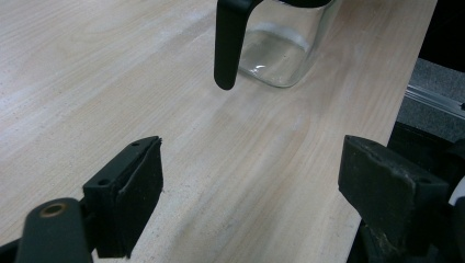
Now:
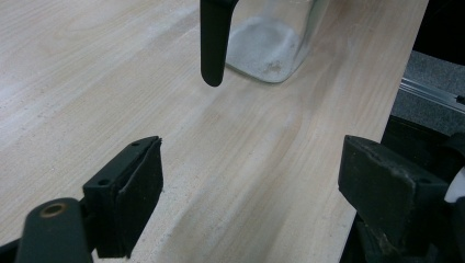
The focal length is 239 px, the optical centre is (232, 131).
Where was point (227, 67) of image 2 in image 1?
[238, 71]
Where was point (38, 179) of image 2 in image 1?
[57, 175]
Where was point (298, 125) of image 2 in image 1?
[307, 128]
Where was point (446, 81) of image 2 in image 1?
[451, 89]
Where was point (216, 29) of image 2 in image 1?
[231, 34]
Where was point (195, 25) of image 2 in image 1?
[207, 30]
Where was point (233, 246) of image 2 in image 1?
[243, 243]
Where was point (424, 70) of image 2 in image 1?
[429, 77]
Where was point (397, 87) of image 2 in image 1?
[403, 93]
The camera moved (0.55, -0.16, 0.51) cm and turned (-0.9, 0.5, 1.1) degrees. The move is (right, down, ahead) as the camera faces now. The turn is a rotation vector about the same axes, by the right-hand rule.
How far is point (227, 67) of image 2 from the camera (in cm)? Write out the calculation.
Match in image 1: (238, 71)
Lens distortion: small
With the camera's turn undone = (238, 71) rotated by (0.9, -0.5, -1.1) degrees = (235, 67)
Parallax in x = 235 − 227 = 8 px, too small to triangulate
Depth by eye ≈ 19.1 cm
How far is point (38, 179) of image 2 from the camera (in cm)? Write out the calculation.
Match in image 1: (57, 175)
Lens distortion: small
With the camera's turn undone = (57, 175) rotated by (0.9, -0.5, -1.1) degrees = (55, 175)
Parallax in x = 55 − 38 = 17 px
Pixels from centre = 55 − 232 = -177 px
Depth = (focal length × move right − pixels from centre × move ahead) / parallax = (239 × 0.55 − (-177) × 0.51) / 17 = (131.45 − (-90.27)) / 17 = 221.72 / 17 = 13.0 cm
